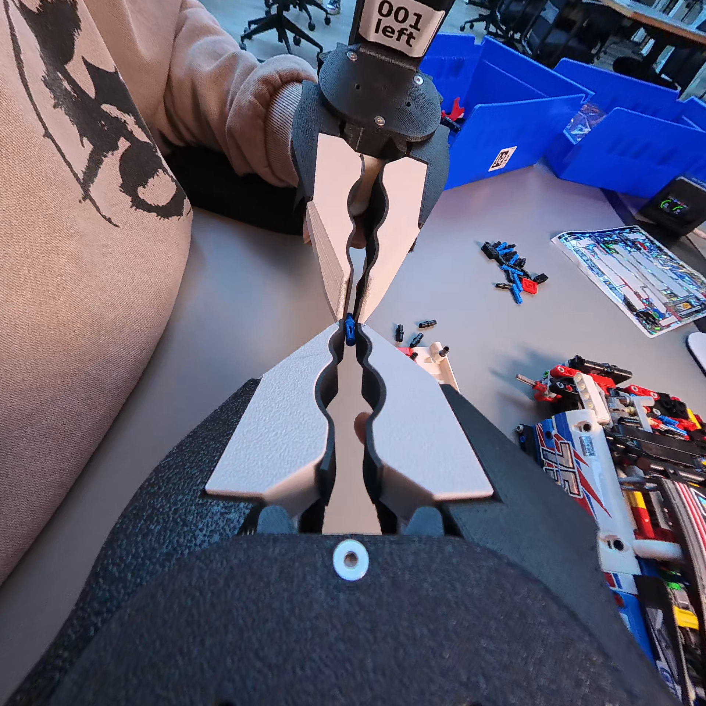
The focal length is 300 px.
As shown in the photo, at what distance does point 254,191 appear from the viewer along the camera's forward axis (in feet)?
0.960

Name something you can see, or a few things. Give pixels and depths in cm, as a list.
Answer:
- printed sheet [634,275]: 36.9 cm

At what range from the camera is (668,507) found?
144mm

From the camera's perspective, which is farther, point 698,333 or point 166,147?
point 698,333

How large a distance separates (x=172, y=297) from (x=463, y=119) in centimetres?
61.8

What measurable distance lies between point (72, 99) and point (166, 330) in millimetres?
136

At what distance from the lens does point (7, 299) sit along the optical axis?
129mm

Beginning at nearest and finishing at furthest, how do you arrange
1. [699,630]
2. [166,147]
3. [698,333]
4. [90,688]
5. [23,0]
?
[90,688]
[699,630]
[23,0]
[166,147]
[698,333]

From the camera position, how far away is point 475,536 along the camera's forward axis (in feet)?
0.185

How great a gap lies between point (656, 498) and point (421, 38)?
0.285 metres

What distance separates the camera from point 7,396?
5.06 inches

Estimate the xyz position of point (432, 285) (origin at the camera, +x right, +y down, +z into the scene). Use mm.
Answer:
(81, -68, 300)

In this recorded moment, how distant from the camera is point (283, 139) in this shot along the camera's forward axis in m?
0.248

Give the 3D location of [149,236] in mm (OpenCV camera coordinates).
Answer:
(-142, -81, 206)

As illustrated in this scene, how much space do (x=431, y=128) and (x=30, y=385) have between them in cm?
24.4

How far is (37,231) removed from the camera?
140mm

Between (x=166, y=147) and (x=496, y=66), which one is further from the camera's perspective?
(x=496, y=66)

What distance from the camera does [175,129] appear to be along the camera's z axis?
0.969ft
